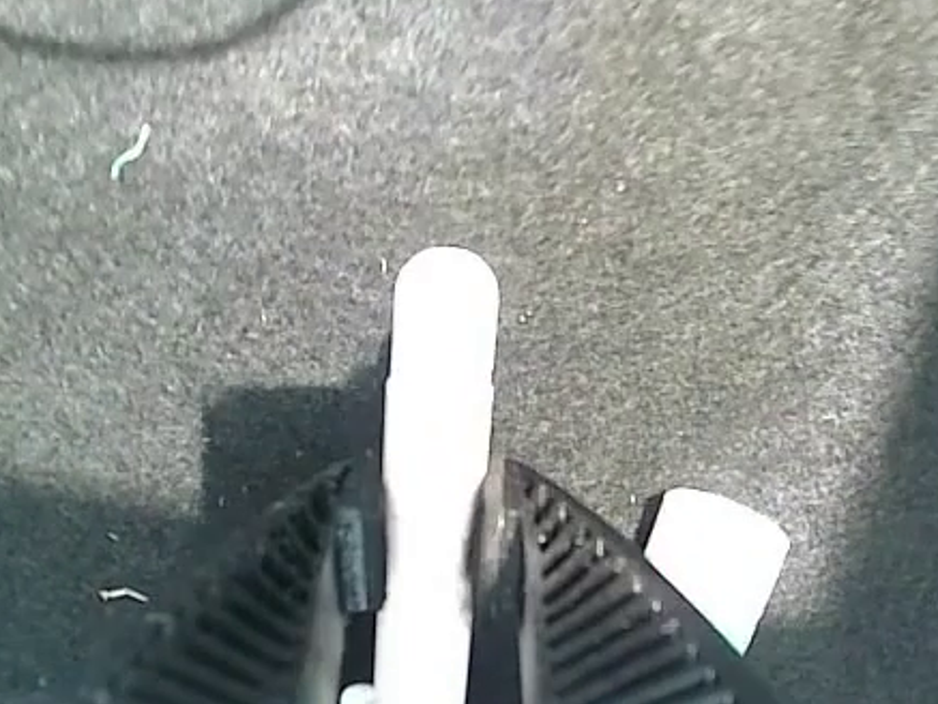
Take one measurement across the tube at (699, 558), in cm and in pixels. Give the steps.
True size ~ 2.4 cm
Edges: (649, 536), (774, 593)
Apparent size = sqrt((774 - 649)**2 + (593 - 536)**2) = 137 px
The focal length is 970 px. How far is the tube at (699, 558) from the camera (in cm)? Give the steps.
Distance from the camera = focal length * true size / apparent size = 970 * 2.4 / 137 = 17.0 cm
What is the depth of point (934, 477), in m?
0.17
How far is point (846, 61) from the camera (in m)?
0.15
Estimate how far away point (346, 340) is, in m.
0.16
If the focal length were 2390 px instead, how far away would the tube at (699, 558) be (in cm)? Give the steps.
Distance from the camera = focal length * true size / apparent size = 2390 * 2.4 / 137 = 41.9 cm
